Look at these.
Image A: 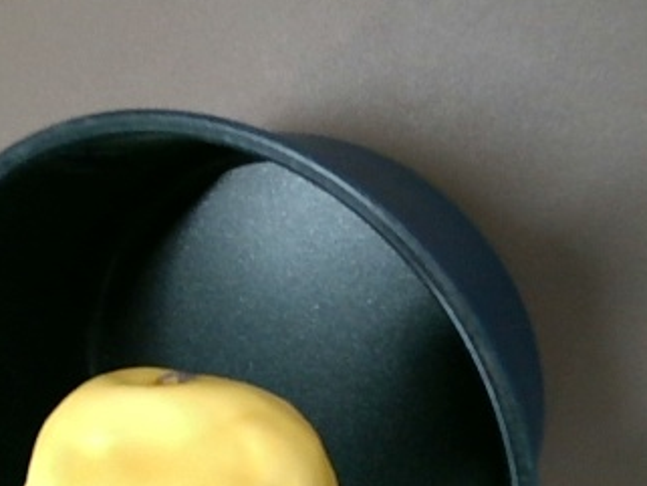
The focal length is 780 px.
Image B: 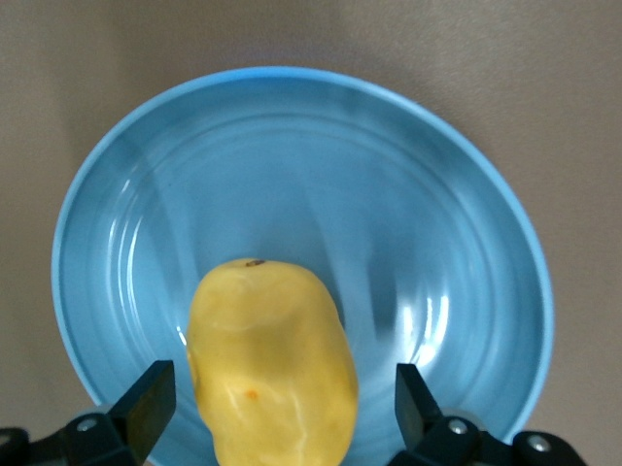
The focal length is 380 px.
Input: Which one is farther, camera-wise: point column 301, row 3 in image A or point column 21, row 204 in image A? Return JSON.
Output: {"value": "point column 301, row 3 in image A"}
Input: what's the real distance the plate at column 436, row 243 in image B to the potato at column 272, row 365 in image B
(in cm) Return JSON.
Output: {"value_cm": 8}
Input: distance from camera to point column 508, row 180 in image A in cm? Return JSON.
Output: {"value_cm": 23}
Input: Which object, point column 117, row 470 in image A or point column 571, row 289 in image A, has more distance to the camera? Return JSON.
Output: {"value": "point column 571, row 289 in image A"}
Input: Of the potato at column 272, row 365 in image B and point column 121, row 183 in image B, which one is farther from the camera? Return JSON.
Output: {"value": "point column 121, row 183 in image B"}
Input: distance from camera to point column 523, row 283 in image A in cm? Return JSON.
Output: {"value_cm": 23}
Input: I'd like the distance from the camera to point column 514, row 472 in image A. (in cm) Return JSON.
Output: {"value_cm": 15}
